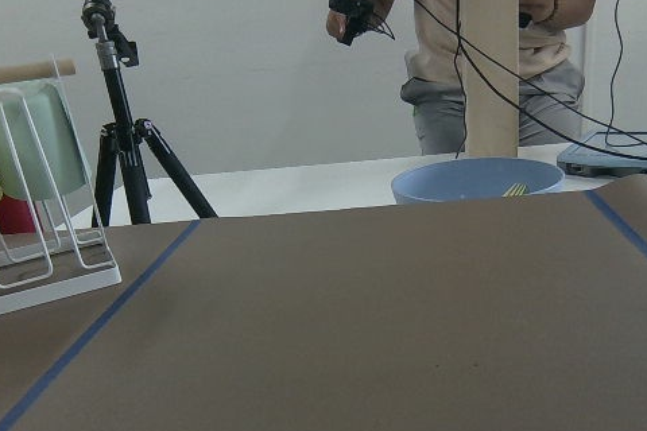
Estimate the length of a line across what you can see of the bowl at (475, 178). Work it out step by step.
Physical size ≈ 19.9 cm
Edges: (392, 184), (564, 172)
Size in pixels = √((564 − 392)² + (184 − 172)²) = 172 px
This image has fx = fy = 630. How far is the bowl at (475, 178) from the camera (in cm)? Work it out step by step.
Distance = focal length × physical size ÷ size in pixels = 630 × 19.9 ÷ 172 = 72.9 cm
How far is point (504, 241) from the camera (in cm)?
51.8
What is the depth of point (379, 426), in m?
0.308
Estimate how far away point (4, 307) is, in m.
0.484
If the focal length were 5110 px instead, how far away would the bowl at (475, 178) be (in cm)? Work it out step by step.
Distance = focal length × physical size ÷ size in pixels = 5110 × 19.9 ÷ 172 = 591.2 cm
